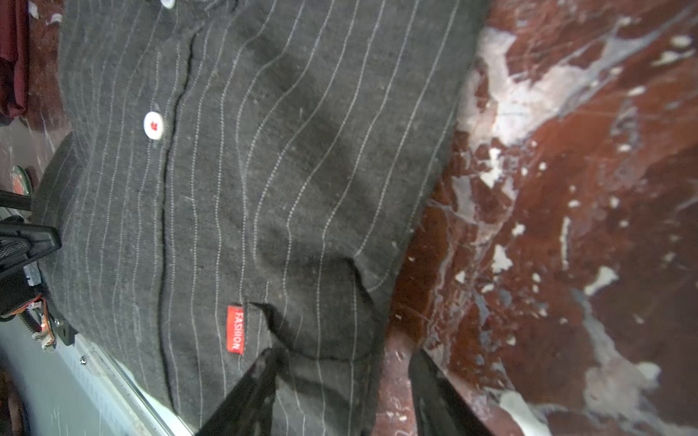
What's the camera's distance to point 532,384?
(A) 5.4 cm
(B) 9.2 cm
B
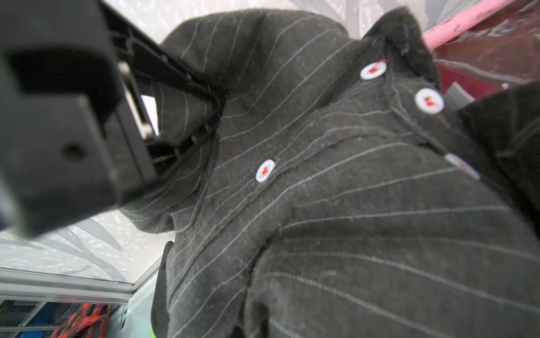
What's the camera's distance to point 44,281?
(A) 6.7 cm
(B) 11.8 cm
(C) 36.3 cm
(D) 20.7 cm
C
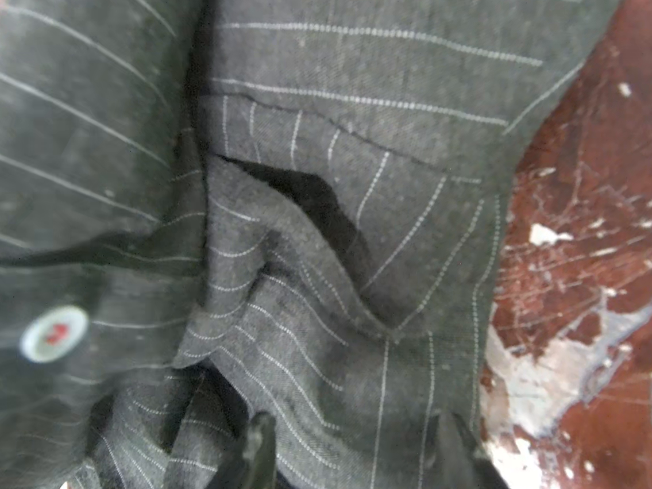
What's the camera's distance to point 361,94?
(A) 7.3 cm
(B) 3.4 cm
A
